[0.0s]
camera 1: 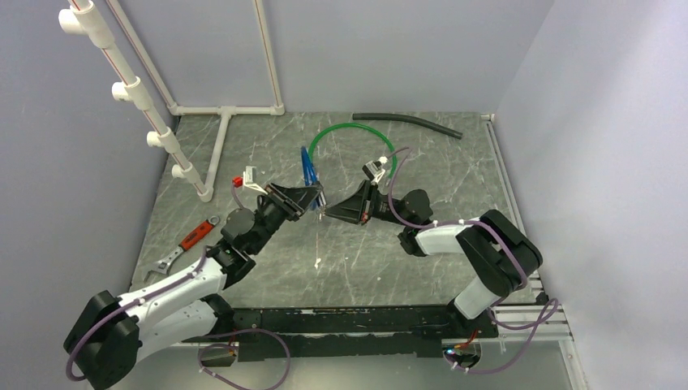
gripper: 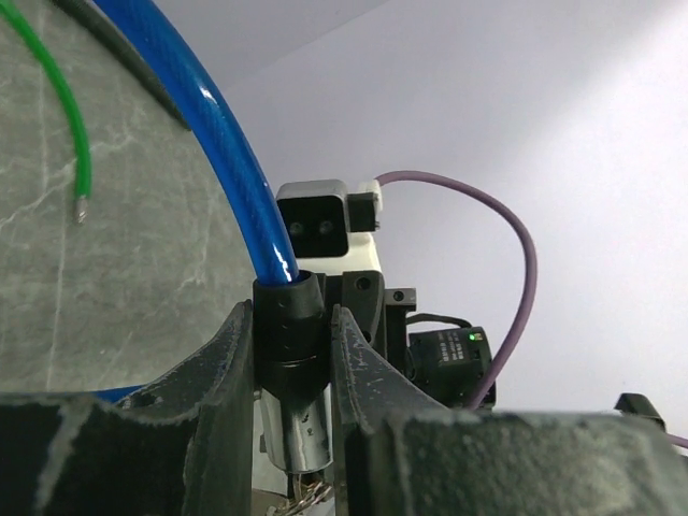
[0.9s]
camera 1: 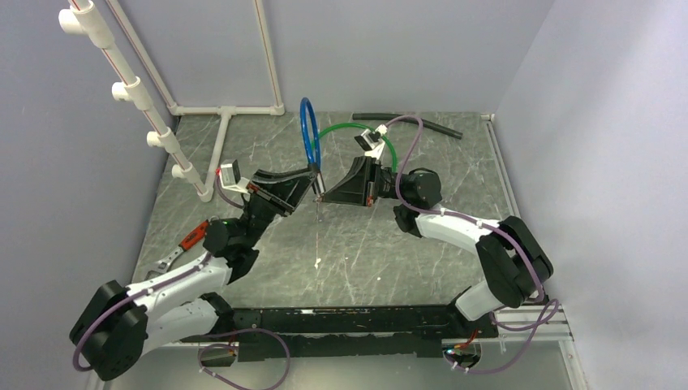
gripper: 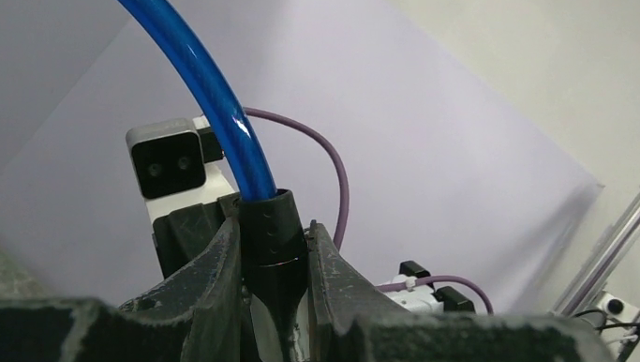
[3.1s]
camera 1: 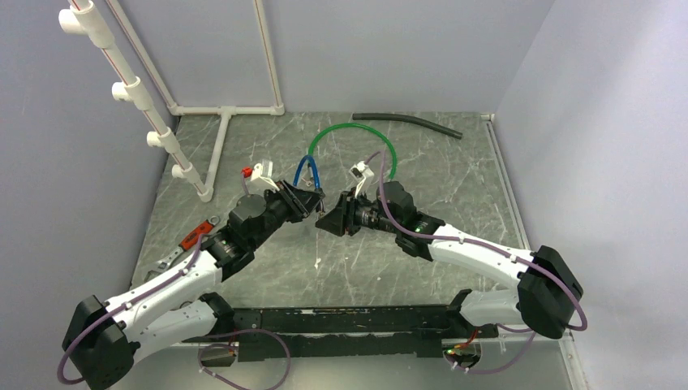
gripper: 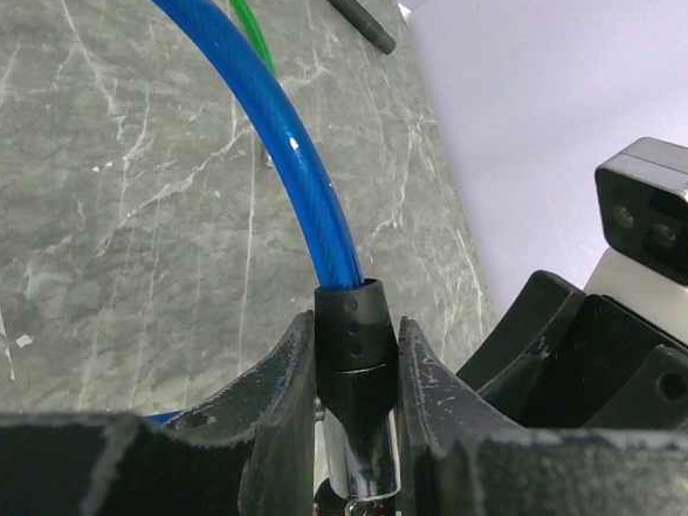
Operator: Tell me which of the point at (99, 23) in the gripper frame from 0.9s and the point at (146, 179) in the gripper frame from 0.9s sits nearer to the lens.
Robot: The point at (146, 179) in the gripper frame from 0.9s.
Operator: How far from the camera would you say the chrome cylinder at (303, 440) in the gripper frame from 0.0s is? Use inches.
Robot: ~5.6 inches.
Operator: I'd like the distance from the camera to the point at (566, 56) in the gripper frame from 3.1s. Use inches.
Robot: ~27.4 inches.
